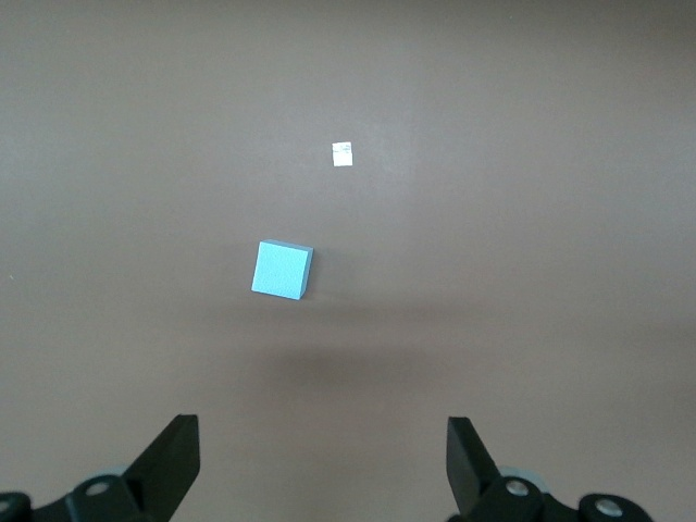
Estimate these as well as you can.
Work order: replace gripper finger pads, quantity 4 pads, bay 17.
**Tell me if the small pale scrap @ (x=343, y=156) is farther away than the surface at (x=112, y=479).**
Yep

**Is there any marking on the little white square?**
Yes, it has faint dark marks near its top edge.

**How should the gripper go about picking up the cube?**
Grip it gently by opposite sides.

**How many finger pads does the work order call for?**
4 pads

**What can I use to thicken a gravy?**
Flour or a cornstarch slurry

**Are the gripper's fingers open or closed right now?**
The gripper is open, with its two fingers spread wide apart.

